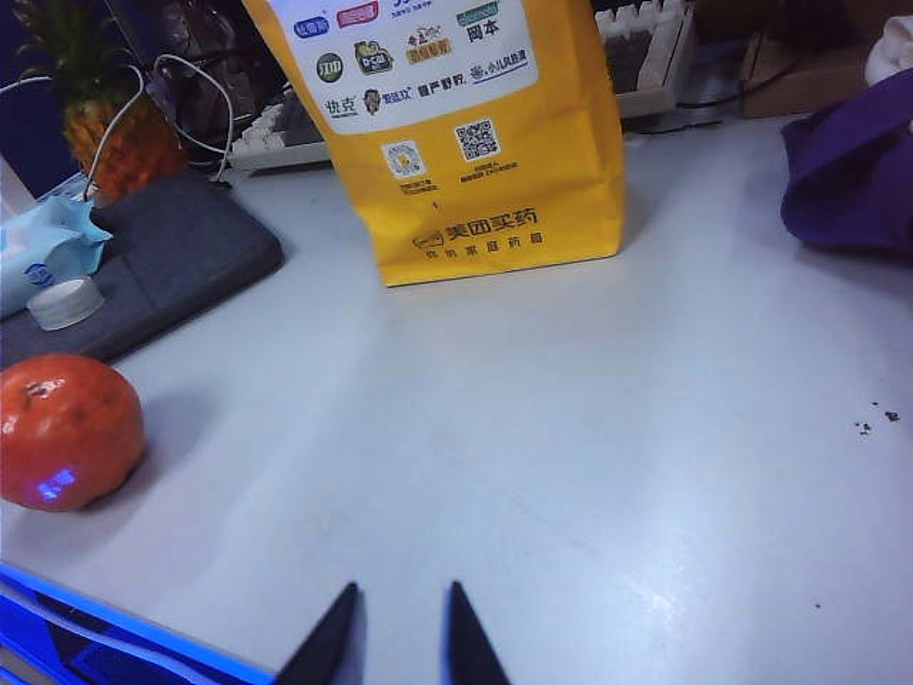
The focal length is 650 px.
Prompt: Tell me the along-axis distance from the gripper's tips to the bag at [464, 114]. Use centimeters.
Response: Something like 27.0 cm.

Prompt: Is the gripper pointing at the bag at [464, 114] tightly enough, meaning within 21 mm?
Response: Yes

